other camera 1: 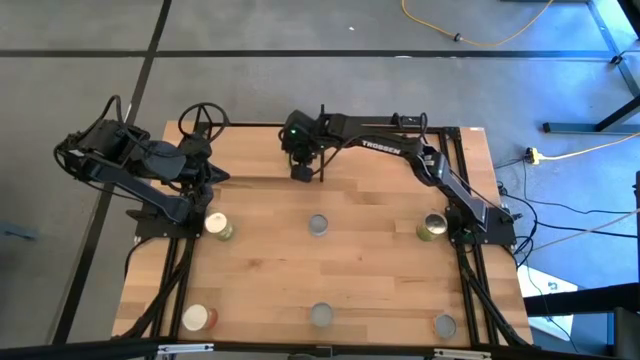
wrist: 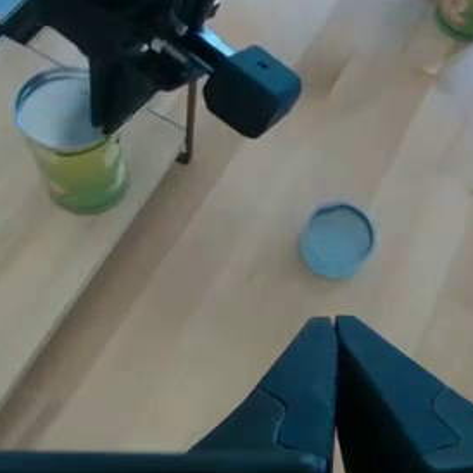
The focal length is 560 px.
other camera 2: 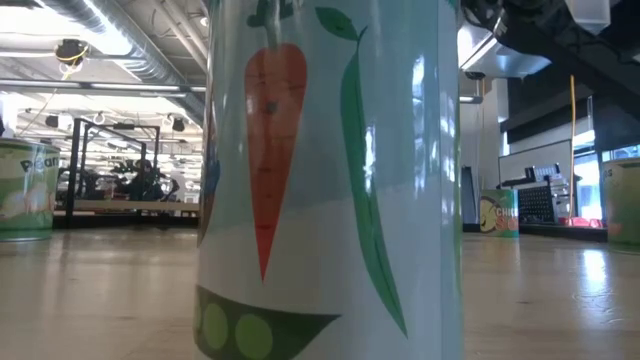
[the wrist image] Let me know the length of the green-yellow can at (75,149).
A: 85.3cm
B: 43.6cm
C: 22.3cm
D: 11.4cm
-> D: 11.4cm
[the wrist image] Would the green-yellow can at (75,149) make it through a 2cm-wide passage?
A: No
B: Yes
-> A: No
